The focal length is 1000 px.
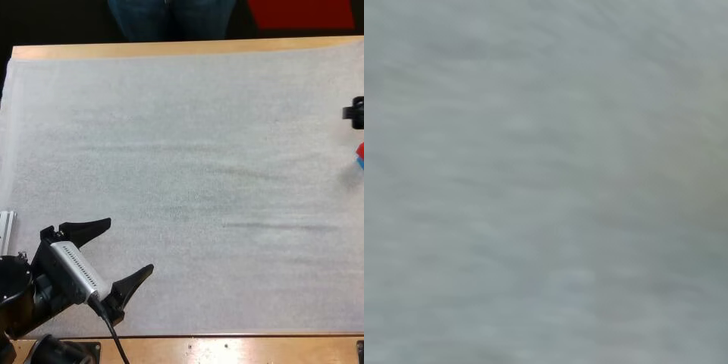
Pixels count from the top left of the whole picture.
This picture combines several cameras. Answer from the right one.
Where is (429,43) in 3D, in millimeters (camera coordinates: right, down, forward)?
(-37, -43, 327)

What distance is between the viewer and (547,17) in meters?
0.325

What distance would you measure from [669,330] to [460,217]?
0.074 meters

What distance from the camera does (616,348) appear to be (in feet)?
1.013

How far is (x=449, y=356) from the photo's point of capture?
313 millimetres

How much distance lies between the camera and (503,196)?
0.319m

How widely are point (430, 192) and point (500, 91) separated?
0.039 metres

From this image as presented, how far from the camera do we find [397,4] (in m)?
0.329

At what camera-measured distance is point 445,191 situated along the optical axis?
1.052ft

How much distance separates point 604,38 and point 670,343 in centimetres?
9.8

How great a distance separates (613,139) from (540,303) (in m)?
0.056

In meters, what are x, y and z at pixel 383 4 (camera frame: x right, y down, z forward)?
(-0.051, -0.056, 0.330)

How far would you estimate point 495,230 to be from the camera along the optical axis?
12.50 inches

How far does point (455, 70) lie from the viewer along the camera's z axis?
0.325m

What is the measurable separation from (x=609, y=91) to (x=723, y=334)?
84 mm

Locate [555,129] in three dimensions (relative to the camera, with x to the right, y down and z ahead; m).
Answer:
(0.003, -0.016, 0.320)

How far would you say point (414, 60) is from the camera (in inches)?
12.86

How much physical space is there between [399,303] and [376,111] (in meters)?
0.061
